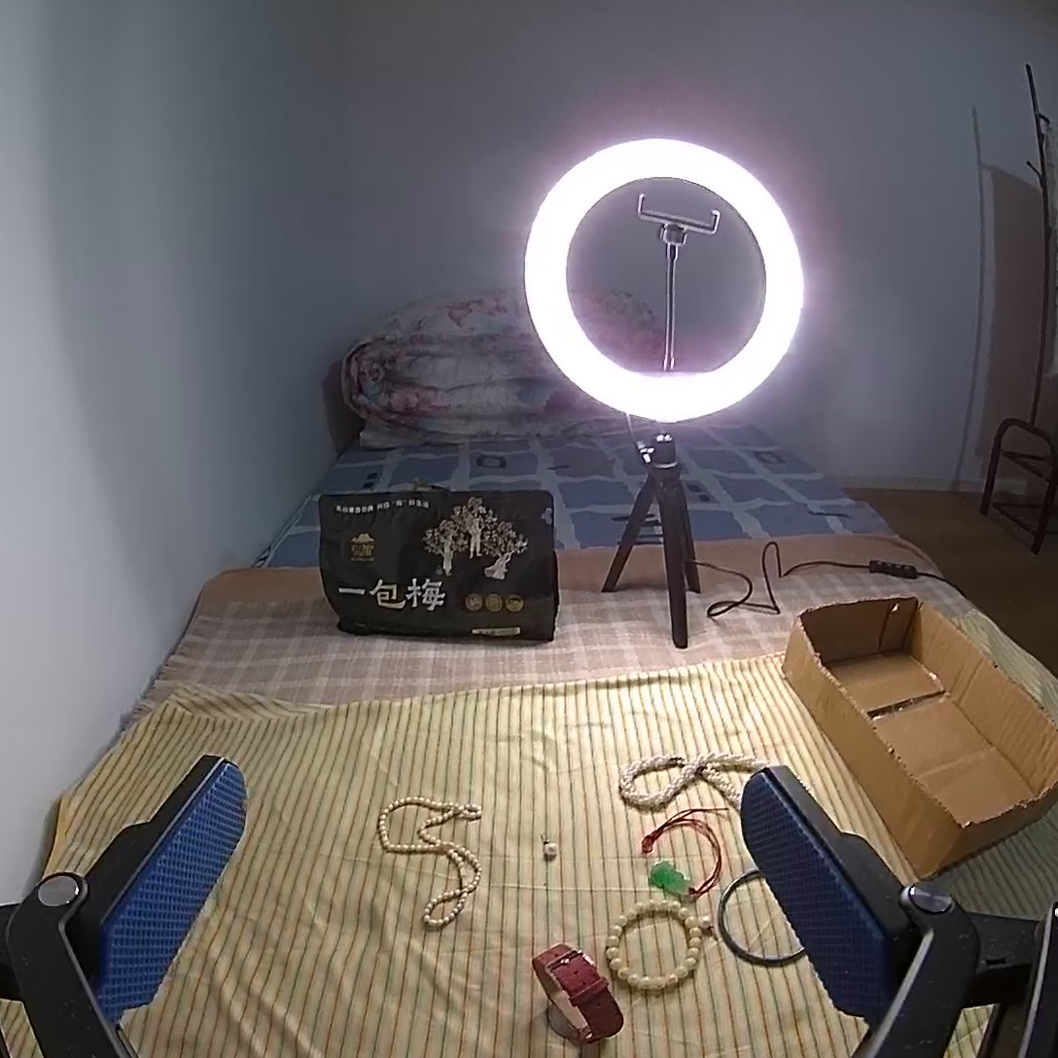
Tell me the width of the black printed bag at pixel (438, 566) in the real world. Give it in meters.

0.147

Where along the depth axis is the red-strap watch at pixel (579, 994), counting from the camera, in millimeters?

240

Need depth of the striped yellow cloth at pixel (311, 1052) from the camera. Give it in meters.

0.251

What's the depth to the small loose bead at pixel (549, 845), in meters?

0.378

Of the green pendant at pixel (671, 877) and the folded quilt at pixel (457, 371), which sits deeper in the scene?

folded quilt

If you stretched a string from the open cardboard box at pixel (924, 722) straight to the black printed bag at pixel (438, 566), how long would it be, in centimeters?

48.4

